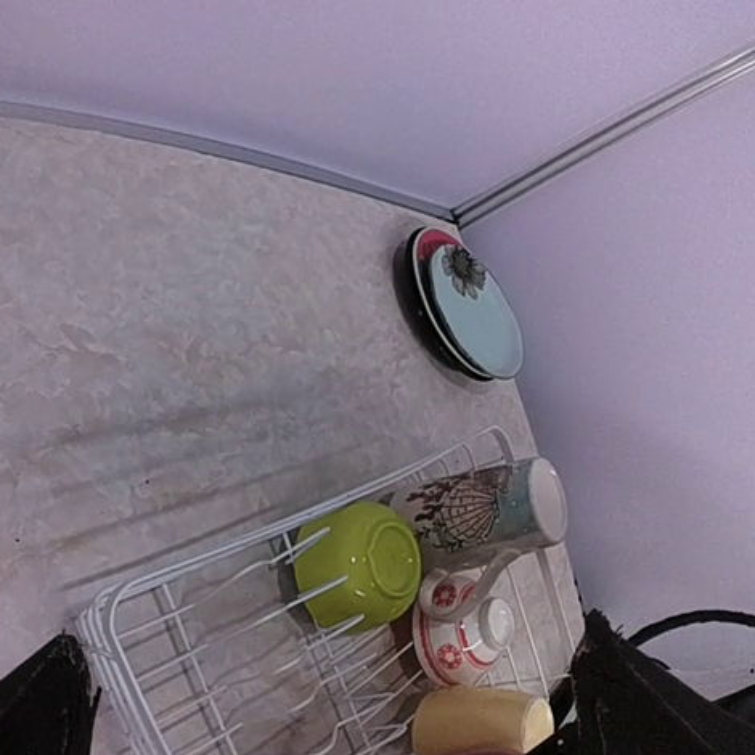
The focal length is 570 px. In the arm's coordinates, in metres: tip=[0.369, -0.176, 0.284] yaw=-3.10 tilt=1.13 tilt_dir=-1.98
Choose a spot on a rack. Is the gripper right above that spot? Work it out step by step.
Rack: at (212, 662)
Spot straight below the gripper: (10, 644)
Error right in the picture ~ 0.142 m
Error up in the picture ~ 0.002 m
Picture right, in the arm's axes = (cos(yaw), sin(yaw)) = (cos(-3.10), sin(-3.10)) = (-0.999, -0.042)
Picture up, in the arm's axes = (-sin(yaw), cos(yaw)) = (0.042, -0.999)
Move = error right * picture right + error up * picture up = 0.142 * (-0.999, -0.042) + 0.002 * (0.042, -0.999) = (-0.142, -0.008) m
Target = tip + move = (0.369, -0.176) + (-0.142, -0.008) = (0.227, -0.184) m
Length of the move = sqrt((-0.142)**2 + (-0.008)**2) = 0.142 m
Lined up (within 0.02 m)? 0.142 >= 0.02, so no
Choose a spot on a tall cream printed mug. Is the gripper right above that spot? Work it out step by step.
Tall cream printed mug: at (479, 518)
Spot straight below the gripper: (10, 644)
Error right in the picture ~ 0.311 m
Error up in the picture ~ 0.112 m
Picture right, in the arm's axes = (cos(yaw), sin(yaw)) = (cos(-3.10), sin(-3.10)) = (-0.999, -0.042)
Picture up, in the arm's axes = (-sin(yaw), cos(yaw)) = (0.042, -0.999)
Move = error right * picture right + error up * picture up = 0.311 * (-0.999, -0.042) + 0.112 * (0.042, -0.999) = (-0.306, -0.125) m
Target = tip + move = (0.369, -0.176) + (-0.306, -0.125) = (0.063, -0.301) m
Length of the move = sqrt((-0.306)**2 + (-0.125)**2) = 0.331 m
Lined up (within 0.02 m)? 0.331 >= 0.02, so no
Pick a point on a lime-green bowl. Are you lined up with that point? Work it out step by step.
Lime-green bowl: at (370, 546)
Spot straight below the gripper: (10, 644)
Error right in the picture ~ 0.227 m
Error up in the picture ~ 0.088 m
Picture right, in the arm's axes = (cos(yaw), sin(yaw)) = (cos(-3.10), sin(-3.10)) = (-0.999, -0.042)
Picture up, in the arm's axes = (-sin(yaw), cos(yaw)) = (0.042, -0.999)
Move = error right * picture right + error up * picture up = 0.227 * (-0.999, -0.042) + 0.088 * (0.042, -0.999) = (-0.223, -0.097) m
Target = tip + move = (0.369, -0.176) + (-0.223, -0.097) = (0.146, -0.273) m
Length of the move = sqrt((-0.223)**2 + (-0.097)**2) = 0.243 m
Lined up (within 0.02 m)? 0.243 >= 0.02, so no
